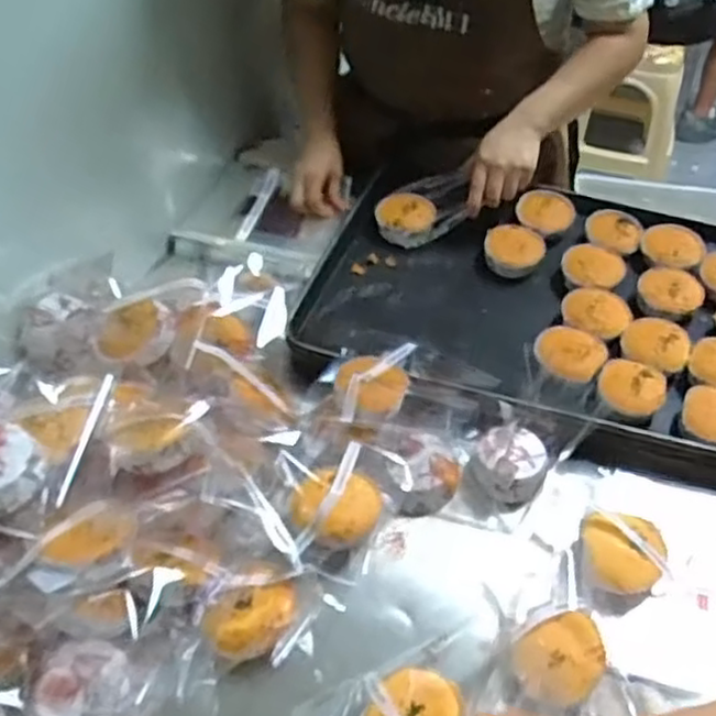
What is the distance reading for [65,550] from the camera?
0.67 m

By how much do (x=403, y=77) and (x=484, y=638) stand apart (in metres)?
0.73

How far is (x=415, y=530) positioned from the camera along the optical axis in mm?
778

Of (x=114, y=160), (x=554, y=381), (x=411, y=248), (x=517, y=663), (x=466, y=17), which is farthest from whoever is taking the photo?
(x=114, y=160)

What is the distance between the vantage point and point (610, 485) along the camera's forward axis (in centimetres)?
79.7

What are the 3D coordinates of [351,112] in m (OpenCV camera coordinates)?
(-0.005, -0.363, 1.138)

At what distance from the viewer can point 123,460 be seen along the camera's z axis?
0.73 meters

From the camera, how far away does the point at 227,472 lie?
2.451 feet

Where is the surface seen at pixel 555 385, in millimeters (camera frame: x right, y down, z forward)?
(217, 30, 816)

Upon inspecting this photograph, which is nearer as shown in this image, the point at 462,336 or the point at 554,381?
the point at 554,381

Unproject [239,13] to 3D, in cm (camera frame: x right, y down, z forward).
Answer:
(-15.4, -46.6, 106.1)

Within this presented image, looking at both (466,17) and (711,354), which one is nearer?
(711,354)

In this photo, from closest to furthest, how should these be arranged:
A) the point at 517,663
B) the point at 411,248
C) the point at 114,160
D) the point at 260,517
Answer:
the point at 517,663 < the point at 260,517 < the point at 411,248 < the point at 114,160

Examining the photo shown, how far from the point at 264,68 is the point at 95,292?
42.0 centimetres

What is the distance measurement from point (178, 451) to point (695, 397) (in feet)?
1.75

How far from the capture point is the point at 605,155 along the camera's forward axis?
2.19 metres

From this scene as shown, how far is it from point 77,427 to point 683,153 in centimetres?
217.7

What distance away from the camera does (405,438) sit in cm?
80.6

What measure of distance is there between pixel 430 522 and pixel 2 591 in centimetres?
36.4

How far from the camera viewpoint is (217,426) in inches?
29.81

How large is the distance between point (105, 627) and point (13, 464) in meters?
0.15

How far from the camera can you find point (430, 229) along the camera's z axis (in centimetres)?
101.2

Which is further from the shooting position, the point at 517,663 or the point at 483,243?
the point at 483,243
